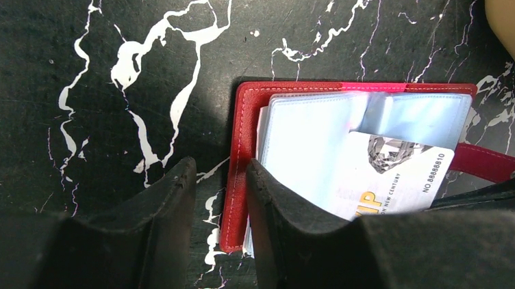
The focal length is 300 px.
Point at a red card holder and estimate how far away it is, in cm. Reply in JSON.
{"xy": [254, 94], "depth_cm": 14.1}
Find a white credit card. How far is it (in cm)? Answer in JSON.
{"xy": [390, 169], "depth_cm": 16.2}
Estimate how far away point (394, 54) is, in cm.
15.8
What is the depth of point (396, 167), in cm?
16.0
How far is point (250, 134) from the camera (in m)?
0.15
